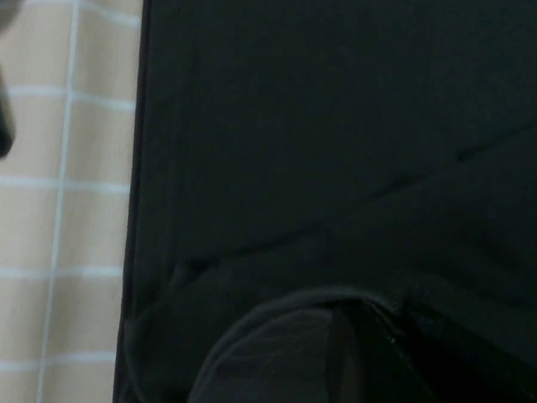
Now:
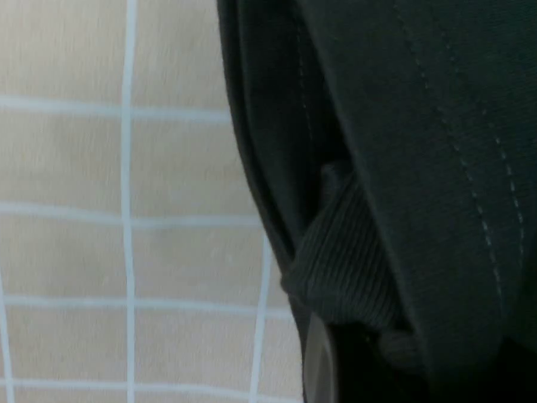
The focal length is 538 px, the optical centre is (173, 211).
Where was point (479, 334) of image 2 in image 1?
on the gripper
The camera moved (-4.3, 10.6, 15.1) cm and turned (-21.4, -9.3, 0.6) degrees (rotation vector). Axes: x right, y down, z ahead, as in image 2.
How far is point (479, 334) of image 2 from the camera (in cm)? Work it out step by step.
Match in image 1: it moves with the camera, so can't triangulate
Depth by eye: about 9.3 cm
